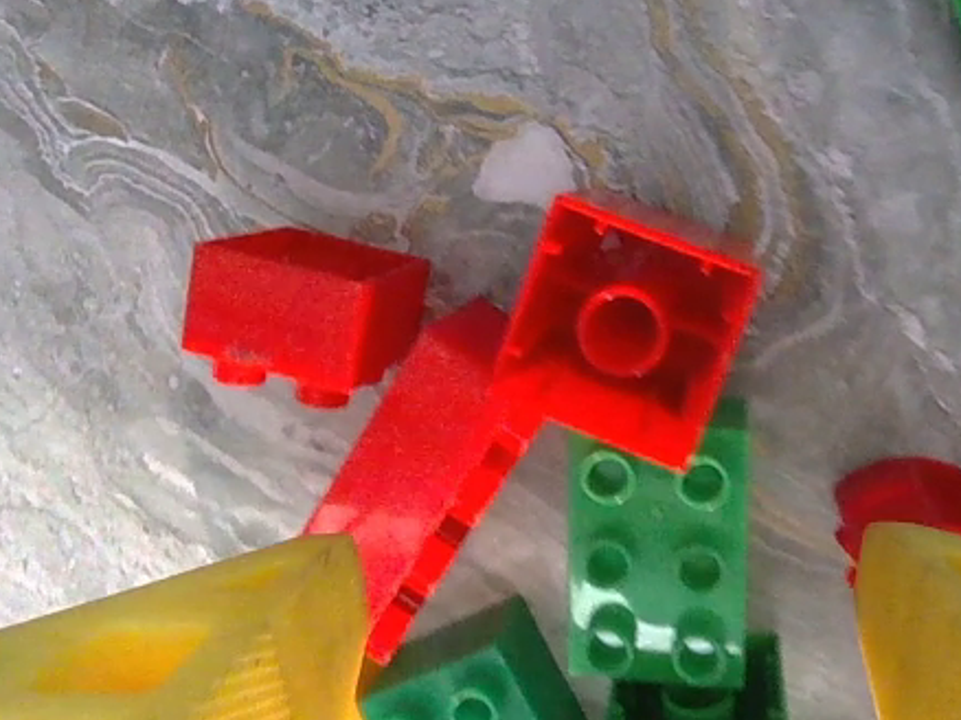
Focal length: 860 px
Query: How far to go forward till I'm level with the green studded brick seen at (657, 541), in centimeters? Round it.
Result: approx. 4 centimeters
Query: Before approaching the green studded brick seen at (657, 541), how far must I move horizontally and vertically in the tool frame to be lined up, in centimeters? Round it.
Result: right 1 centimeter / down 4 centimeters
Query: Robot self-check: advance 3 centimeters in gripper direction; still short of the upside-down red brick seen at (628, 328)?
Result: yes
